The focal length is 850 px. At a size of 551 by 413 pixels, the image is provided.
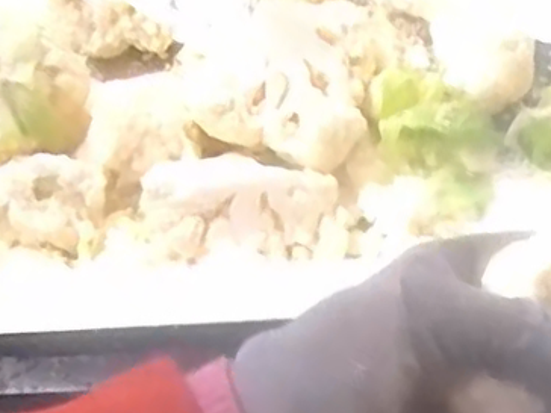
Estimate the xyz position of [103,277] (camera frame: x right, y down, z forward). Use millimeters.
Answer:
(-87, 37, 459)

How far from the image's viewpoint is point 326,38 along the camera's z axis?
0.491 meters

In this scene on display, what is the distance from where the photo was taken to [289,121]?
468 mm

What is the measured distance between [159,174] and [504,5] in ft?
0.844

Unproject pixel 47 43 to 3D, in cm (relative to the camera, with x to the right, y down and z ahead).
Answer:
(-11.9, -8.6, 49.0)

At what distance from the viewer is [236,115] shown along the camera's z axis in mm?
455

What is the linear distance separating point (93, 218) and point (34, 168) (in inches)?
1.48

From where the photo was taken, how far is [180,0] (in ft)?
1.957

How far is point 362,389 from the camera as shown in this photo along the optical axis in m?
0.250

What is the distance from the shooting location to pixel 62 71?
489 millimetres

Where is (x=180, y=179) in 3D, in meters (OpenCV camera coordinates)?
(-0.045, -0.013, 0.432)

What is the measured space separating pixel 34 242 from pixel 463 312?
11.30 inches

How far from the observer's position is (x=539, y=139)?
475 mm

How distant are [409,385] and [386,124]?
9.22 inches

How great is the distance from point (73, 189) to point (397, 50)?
204 millimetres

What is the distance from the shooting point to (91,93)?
494mm

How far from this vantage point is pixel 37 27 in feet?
1.605

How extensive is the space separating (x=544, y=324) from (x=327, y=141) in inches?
8.80
